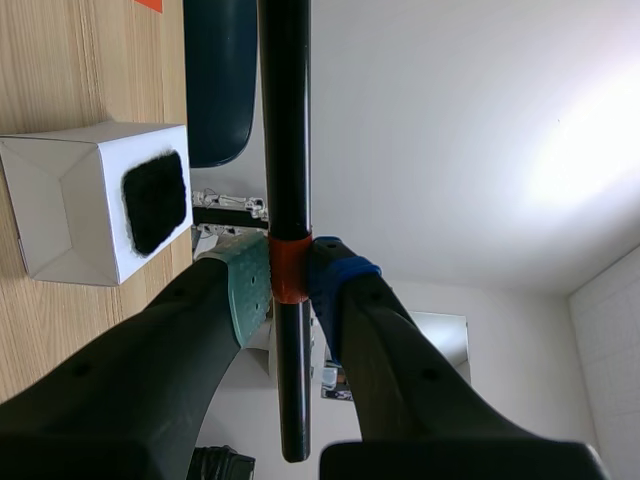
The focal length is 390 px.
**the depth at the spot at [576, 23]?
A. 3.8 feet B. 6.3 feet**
A

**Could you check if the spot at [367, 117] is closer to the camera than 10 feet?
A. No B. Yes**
B

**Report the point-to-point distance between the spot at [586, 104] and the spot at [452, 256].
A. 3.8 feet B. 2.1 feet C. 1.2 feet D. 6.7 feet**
A

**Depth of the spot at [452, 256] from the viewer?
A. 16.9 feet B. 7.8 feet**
B

